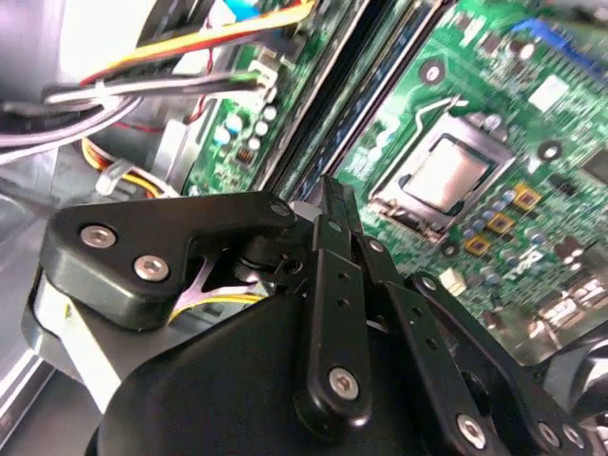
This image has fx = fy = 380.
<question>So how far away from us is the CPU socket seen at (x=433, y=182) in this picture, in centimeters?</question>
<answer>19.7</answer>
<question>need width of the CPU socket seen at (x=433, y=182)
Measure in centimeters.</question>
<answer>6.5</answer>
